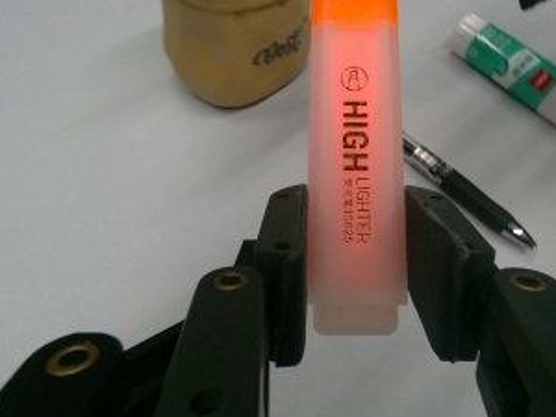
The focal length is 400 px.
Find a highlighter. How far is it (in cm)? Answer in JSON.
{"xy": [356, 262], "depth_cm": 9.0}
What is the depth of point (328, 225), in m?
0.091
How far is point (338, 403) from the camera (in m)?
0.159
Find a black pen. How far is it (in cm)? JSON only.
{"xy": [462, 191], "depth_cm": 20.3}
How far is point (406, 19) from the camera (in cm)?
28.2
